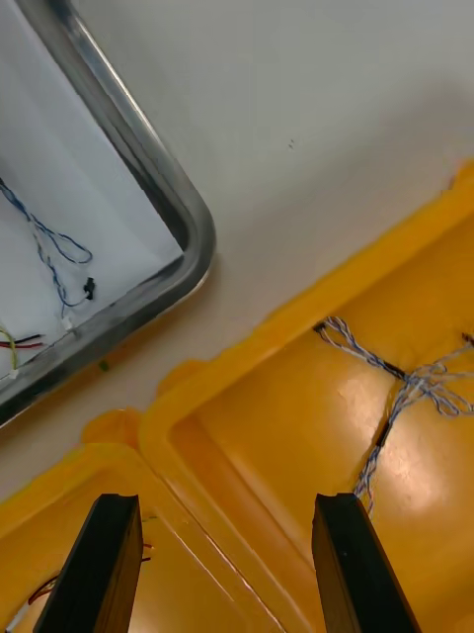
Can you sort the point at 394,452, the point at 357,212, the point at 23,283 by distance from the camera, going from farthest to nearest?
the point at 394,452
the point at 357,212
the point at 23,283

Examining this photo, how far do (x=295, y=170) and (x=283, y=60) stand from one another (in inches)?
2.66

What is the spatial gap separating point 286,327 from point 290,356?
0.244 feet

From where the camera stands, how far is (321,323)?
0.267 meters

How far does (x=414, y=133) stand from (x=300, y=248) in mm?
109

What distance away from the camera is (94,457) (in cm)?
20.0

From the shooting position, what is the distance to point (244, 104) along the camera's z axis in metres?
0.246

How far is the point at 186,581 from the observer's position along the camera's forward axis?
28.6cm

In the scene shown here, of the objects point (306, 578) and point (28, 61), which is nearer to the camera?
point (28, 61)

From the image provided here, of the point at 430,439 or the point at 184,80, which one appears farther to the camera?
the point at 430,439

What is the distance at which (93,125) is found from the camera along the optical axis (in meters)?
0.236

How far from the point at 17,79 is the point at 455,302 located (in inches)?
12.56

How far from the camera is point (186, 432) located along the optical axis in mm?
237

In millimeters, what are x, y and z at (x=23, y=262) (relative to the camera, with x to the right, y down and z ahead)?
(-128, -33, 242)

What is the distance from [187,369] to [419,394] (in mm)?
169

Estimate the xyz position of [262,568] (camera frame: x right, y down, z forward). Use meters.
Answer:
(0.019, 0.144, 0.221)

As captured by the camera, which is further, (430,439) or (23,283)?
(430,439)

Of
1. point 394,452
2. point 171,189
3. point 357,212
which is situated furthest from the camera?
point 394,452

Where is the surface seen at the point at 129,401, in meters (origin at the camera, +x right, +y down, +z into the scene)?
(-0.067, 0.058, 0.265)

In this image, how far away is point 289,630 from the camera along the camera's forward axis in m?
0.228

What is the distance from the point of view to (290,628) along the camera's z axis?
0.749ft

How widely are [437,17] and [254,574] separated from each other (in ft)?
1.194

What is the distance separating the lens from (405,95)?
256 millimetres
